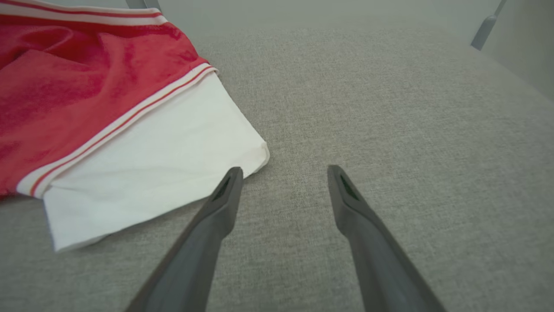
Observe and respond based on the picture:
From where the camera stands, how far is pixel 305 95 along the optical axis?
0.586 feet

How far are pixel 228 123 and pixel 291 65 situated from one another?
103mm

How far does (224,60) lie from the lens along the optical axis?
227mm

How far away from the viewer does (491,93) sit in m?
0.169

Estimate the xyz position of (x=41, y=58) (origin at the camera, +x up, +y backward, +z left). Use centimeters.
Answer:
(8.5, -17.5, 20.6)

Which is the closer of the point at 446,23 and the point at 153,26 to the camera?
the point at 153,26

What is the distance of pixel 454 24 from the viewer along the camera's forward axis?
608 millimetres

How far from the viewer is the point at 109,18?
0.655 ft

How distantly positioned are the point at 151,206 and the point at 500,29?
1.017 metres

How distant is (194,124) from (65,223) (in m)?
0.092

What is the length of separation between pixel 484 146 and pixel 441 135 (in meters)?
0.025

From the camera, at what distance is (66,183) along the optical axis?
12.5 centimetres

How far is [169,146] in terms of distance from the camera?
143 millimetres

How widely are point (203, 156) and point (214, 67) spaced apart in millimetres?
123

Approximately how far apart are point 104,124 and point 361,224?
0.600ft

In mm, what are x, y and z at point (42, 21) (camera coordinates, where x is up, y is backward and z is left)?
(120, -176, 210)

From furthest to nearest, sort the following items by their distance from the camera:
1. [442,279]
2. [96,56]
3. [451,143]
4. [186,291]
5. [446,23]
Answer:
[446,23], [96,56], [451,143], [442,279], [186,291]

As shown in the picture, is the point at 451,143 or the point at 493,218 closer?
the point at 493,218

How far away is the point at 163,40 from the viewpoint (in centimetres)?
20.9

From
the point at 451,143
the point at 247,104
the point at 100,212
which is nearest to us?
the point at 100,212

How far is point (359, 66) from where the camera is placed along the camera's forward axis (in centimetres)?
20.5

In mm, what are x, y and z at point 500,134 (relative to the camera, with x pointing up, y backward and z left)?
(15, -140, -153)

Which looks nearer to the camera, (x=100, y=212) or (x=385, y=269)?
(x=385, y=269)
